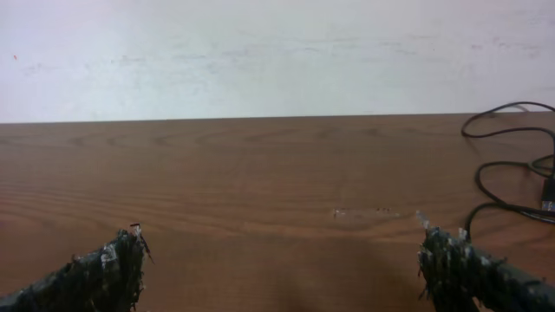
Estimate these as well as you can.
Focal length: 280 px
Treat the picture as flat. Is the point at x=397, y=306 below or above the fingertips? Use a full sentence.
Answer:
In the picture, the point at x=397, y=306 is below the fingertips.
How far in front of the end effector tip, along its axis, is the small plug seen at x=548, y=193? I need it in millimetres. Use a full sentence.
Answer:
Along where the gripper points, the separation between its tips and the small plug seen at x=548, y=193 is 227 millimetres.
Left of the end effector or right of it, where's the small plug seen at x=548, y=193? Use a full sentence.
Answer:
To line up with the small plug seen at x=548, y=193, the gripper must shift right.
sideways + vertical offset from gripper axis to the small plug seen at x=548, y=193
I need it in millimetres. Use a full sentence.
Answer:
The in-plane displacement from the gripper axis to the small plug seen at x=548, y=193 amounts to 339 millimetres right and 117 millimetres down.
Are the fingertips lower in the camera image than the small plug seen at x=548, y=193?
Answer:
Yes.
